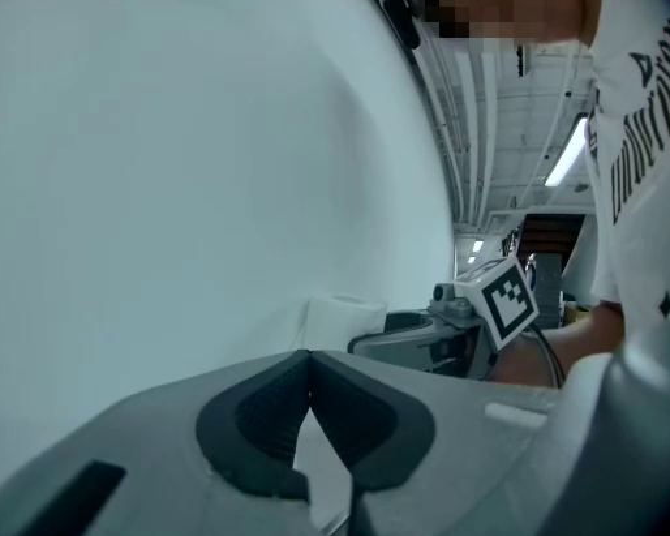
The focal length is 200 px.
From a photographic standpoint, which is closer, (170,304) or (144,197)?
(144,197)

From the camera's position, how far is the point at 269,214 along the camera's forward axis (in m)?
0.190

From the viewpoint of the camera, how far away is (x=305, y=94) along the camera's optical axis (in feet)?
0.715

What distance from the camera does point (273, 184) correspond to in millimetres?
191

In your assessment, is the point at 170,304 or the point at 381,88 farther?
the point at 381,88

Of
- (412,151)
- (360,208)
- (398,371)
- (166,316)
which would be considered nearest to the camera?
(398,371)

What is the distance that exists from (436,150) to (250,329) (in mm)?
1930

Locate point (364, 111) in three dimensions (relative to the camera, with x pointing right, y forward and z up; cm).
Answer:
(7.5, 36.6, 34.7)

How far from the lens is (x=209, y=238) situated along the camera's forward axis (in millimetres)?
140

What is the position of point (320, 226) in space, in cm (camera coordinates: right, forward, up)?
(-2.0, 26.2, 5.7)

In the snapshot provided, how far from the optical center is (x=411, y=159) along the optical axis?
701mm

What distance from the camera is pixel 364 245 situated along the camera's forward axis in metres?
0.378

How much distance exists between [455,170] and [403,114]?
156.2 cm

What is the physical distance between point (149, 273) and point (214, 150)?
114 mm

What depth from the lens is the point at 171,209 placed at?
11.1 centimetres

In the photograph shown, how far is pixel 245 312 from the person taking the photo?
17.4cm

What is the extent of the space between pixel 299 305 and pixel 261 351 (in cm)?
7.0

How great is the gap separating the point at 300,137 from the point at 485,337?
0.305m

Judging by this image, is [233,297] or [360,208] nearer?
[233,297]

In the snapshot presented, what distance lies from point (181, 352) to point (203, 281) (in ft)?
0.204

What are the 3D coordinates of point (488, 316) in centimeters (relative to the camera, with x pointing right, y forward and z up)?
(14.5, 16.4, -4.6)

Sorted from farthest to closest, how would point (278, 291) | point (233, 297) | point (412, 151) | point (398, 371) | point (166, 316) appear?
1. point (412, 151)
2. point (278, 291)
3. point (233, 297)
4. point (166, 316)
5. point (398, 371)

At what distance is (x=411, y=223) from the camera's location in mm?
693
